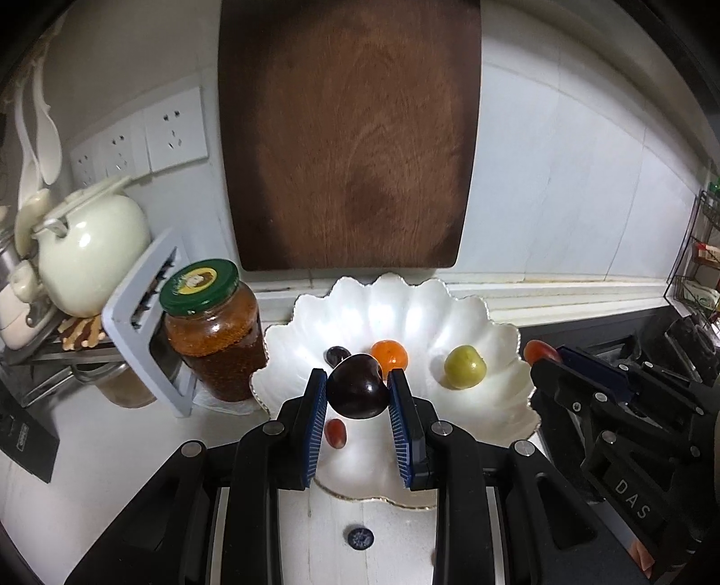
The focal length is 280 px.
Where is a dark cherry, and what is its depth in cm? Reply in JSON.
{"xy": [356, 390], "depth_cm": 10.9}
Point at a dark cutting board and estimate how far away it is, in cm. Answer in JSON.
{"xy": [348, 104], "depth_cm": 21.3}
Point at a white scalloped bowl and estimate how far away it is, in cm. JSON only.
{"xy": [423, 317], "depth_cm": 35.9}
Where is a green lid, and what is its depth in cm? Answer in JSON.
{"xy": [206, 283], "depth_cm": 22.2}
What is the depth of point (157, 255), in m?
0.24
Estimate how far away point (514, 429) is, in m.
0.20
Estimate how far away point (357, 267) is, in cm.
32.8
